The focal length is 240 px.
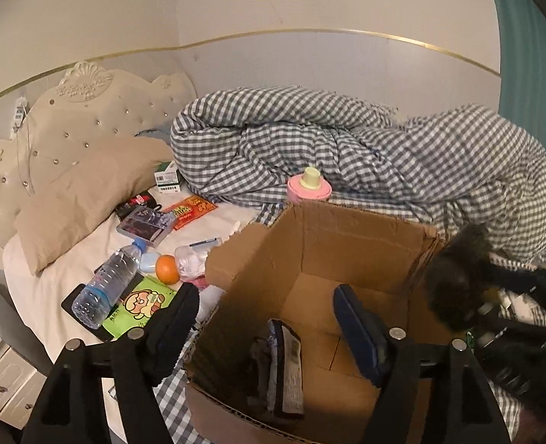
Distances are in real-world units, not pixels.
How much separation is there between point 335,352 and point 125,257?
1.321ft

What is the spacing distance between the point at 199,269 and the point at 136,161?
0.517 metres

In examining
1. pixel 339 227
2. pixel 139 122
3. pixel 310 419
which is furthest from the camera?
pixel 139 122

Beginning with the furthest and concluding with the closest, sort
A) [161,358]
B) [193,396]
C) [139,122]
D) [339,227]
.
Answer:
[139,122] → [339,227] → [193,396] → [161,358]

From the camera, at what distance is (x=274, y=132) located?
52.9 centimetres

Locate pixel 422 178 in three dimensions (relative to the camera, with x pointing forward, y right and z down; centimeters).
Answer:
(42.7, 32.3, -9.4)

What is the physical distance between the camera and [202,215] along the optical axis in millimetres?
582

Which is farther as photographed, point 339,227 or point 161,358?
point 339,227

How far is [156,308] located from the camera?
1.047 feet

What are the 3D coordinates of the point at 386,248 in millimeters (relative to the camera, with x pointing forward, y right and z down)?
(315, 167, 38)

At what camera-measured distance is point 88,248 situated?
18.25 inches

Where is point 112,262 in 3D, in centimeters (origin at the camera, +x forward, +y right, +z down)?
(36.2, -30.0, 7.4)

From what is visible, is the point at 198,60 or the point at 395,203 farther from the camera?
the point at 198,60

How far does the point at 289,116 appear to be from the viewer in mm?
509

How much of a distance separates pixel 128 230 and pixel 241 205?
300 mm

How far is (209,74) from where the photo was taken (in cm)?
133.2

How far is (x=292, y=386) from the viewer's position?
0.205 m

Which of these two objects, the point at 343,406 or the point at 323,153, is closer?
the point at 343,406

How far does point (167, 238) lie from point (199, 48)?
4.760ft

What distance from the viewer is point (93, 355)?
0.060 metres

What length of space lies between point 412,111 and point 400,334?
1356mm

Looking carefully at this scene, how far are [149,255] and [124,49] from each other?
1304 millimetres

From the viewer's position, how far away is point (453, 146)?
0.366 m
